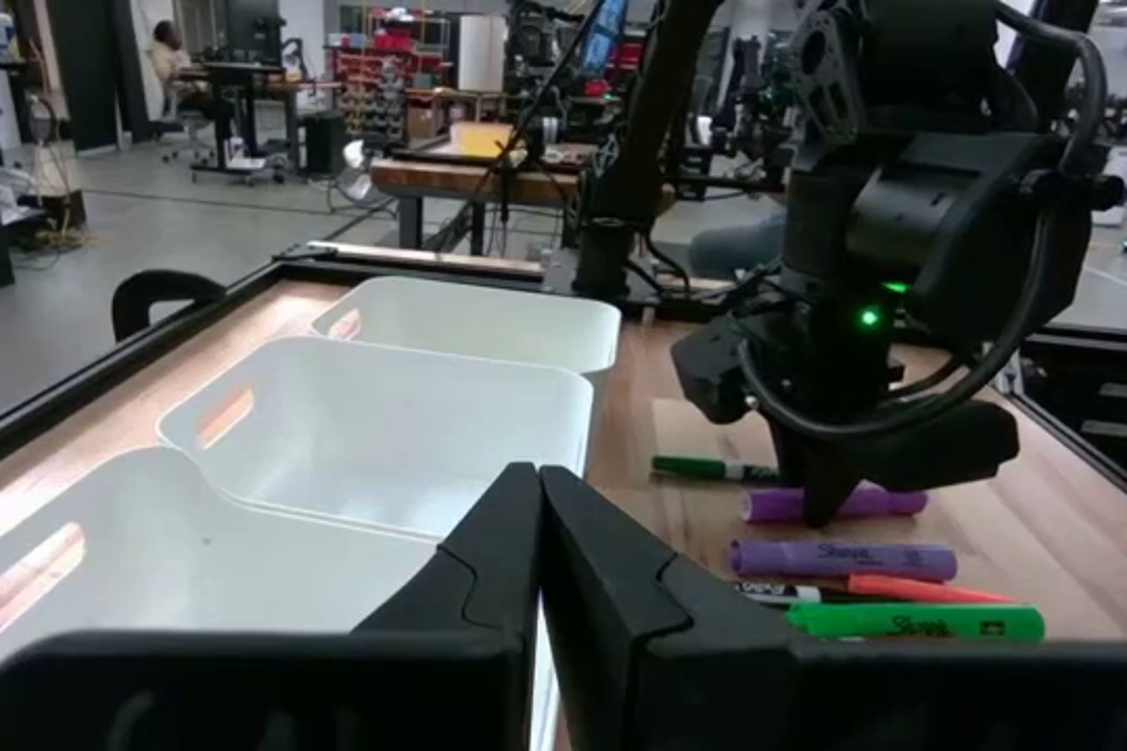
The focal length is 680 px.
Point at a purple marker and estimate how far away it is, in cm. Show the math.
Location: (760, 557)
Opposite edges: (728, 556), (956, 563)
Apparent size = √((956 − 728)² + (563 − 556)²) = 228 px
True size ≈ 11.9 cm
Depth = focal length × true size / apparent size = 680 × 11.9 / 228 = 35.5 cm
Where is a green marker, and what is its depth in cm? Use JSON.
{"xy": [829, 620], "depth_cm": 31.3}
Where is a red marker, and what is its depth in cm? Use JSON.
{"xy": [866, 584], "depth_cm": 34.2}
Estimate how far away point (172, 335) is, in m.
0.58
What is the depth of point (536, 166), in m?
1.65
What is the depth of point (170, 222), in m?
4.00
